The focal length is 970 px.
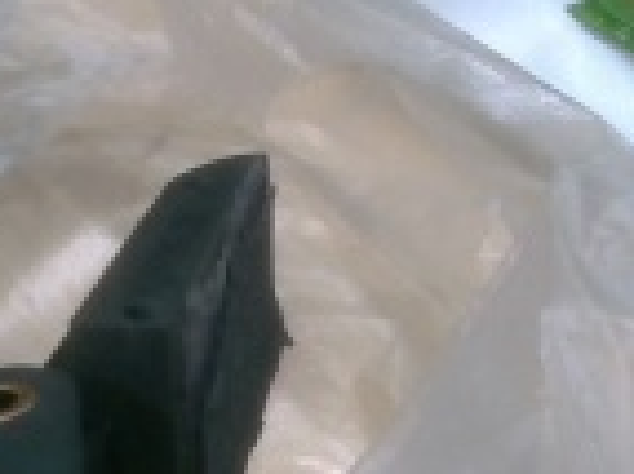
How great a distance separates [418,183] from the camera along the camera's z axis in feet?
0.949

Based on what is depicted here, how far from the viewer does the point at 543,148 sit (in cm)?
17.6

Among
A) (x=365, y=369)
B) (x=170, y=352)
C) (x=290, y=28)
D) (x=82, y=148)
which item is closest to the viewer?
(x=170, y=352)

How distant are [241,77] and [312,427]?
0.091 m

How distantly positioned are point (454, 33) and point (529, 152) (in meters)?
0.035

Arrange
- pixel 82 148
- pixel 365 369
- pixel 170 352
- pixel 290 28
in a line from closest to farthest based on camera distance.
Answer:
pixel 170 352 < pixel 290 28 < pixel 365 369 < pixel 82 148

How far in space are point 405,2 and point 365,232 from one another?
0.314 feet

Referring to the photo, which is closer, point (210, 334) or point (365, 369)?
point (210, 334)

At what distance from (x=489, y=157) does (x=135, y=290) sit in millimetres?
130

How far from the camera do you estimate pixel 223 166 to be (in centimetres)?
9.7

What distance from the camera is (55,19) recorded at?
316mm

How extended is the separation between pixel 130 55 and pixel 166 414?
10.64 inches

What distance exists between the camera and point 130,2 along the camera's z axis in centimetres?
31.9

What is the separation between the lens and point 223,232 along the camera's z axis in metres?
0.084

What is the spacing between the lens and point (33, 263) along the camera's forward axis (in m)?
0.316

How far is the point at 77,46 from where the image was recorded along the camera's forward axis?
321 millimetres

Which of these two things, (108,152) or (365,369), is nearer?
(365,369)

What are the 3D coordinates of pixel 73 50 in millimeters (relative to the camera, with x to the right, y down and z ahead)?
(-79, -62, 321)

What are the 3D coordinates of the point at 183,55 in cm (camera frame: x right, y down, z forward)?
(-3.4, -4.7, 25.1)

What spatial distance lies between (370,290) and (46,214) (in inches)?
4.71

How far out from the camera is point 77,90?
0.323 metres

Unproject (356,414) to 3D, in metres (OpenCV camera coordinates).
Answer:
(0.011, 0.045, 0.253)

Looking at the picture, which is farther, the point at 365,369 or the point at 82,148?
the point at 82,148
